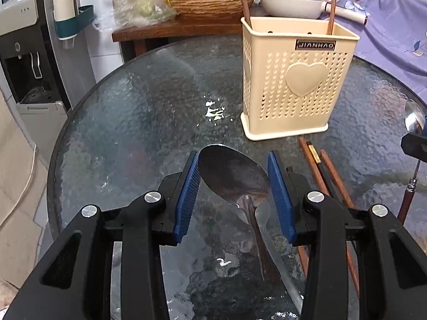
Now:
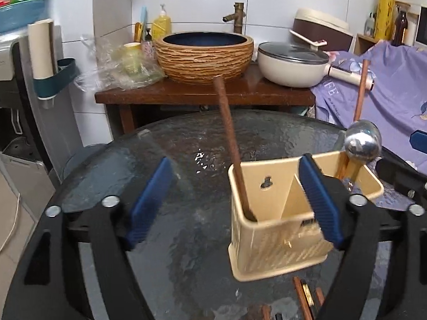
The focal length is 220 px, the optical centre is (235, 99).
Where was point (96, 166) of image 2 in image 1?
[120, 75]
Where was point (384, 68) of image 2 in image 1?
[379, 11]
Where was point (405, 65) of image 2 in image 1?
[398, 9]
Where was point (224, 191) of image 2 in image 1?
[235, 80]
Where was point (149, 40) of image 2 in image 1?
out of view
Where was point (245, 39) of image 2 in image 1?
out of view
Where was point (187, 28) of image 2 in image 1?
out of view
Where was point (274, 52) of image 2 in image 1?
out of view
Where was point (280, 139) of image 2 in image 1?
hidden
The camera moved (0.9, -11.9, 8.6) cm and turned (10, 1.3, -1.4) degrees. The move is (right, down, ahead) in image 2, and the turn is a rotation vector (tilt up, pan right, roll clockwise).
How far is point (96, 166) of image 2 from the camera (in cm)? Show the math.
Same point in image 1: (120, 75)
Lens distortion: too large to triangulate
Depth ≈ 36.5 cm
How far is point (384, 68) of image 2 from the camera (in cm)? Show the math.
Same point in image 1: (379, 11)
Lens distortion: too large to triangulate
Depth ≈ 86.5 cm
